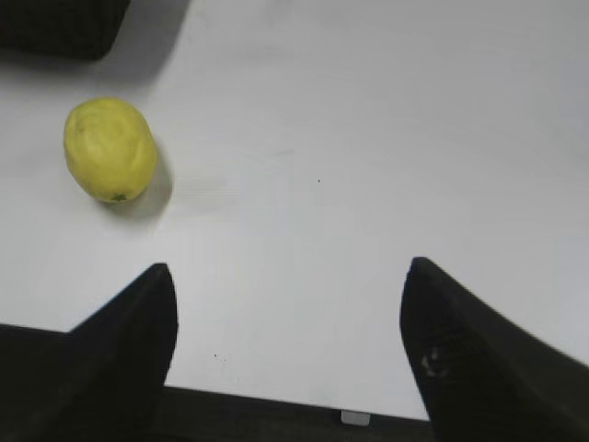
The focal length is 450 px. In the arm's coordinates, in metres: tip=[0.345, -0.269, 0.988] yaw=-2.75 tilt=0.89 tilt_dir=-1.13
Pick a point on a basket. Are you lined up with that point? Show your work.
Basket: at (55, 28)
Going straight down, the gripper lands at: (305, 379)
Error right in the picture ≈ -0.210 m
Error up in the picture ≈ 0.286 m
Picture right, in the arm's axes = (cos(yaw), sin(yaw)) = (cos(-2.75), sin(-2.75)) = (-0.924, -0.382)
Picture up, in the arm's axes = (-sin(yaw), cos(yaw)) = (0.382, -0.924)
Move = error right × picture right + error up × picture up = -0.210 × (-0.924, -0.382) + 0.286 × (0.382, -0.924) = (0.303, -0.184) m
Goal = tip + move = (0.345, -0.269) + (0.303, -0.184) = (0.648, -0.453) m
Distance to move = √(0.303² + (-0.184)²) = 0.354 m
Lined up (within 0.02 m)? 0.354 ≥ 0.02, so no
